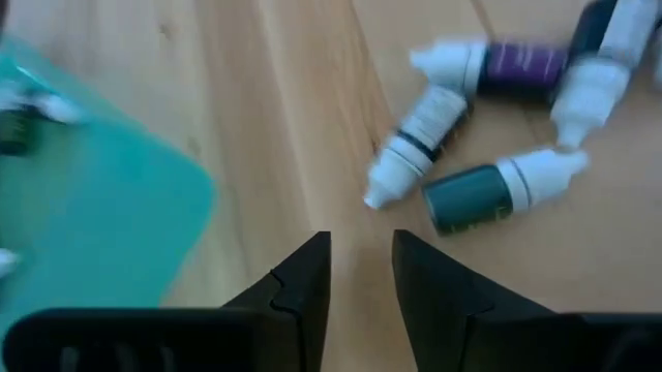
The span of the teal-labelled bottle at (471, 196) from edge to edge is 0.7 in.
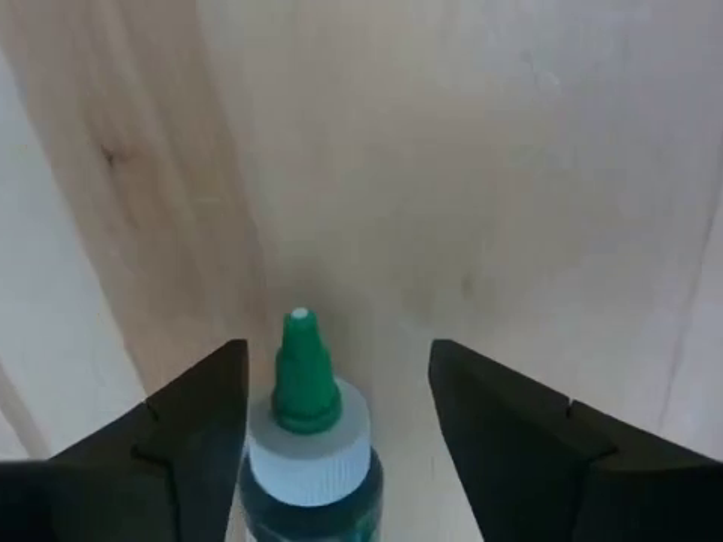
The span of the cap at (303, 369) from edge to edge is 0.5 in.
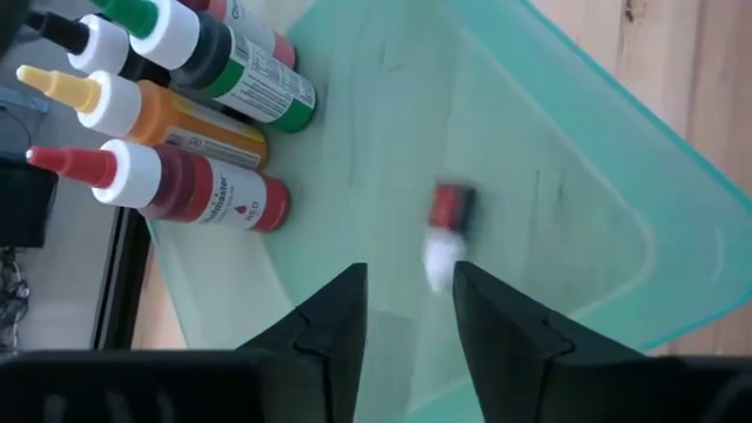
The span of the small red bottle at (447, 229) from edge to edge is 0.8 in.
